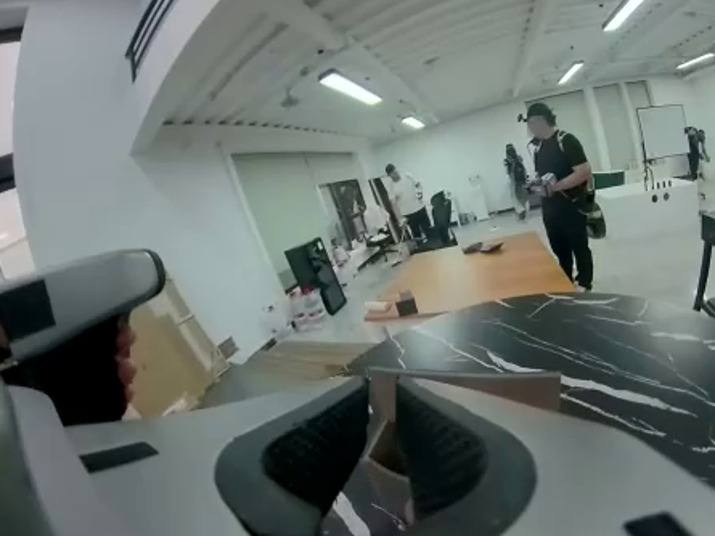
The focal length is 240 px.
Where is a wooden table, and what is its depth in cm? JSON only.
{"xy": [484, 263], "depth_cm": 147.4}
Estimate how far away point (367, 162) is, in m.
5.599
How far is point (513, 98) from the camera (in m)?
4.572
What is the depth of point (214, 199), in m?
2.683
